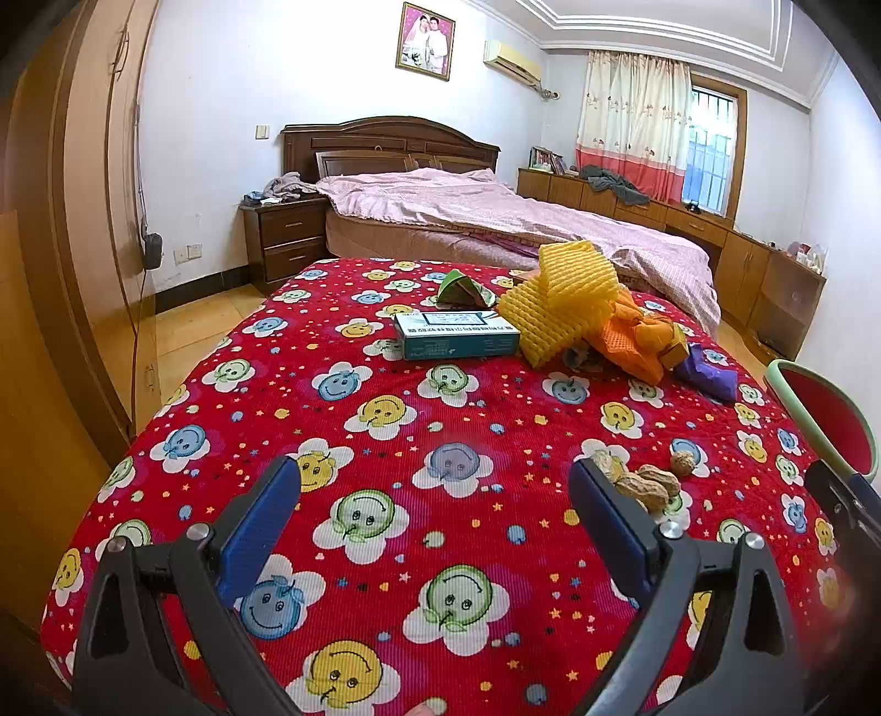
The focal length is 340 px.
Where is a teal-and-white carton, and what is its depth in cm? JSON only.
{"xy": [457, 333], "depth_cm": 24.1}
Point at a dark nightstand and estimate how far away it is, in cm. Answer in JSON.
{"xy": [287, 237], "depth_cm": 159.9}
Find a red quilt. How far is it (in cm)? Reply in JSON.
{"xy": [419, 418], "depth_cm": 19.9}
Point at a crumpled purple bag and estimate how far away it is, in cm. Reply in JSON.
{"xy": [708, 374], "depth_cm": 23.2}
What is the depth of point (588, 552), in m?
0.125
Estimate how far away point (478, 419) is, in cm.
20.2
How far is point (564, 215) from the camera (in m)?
1.686
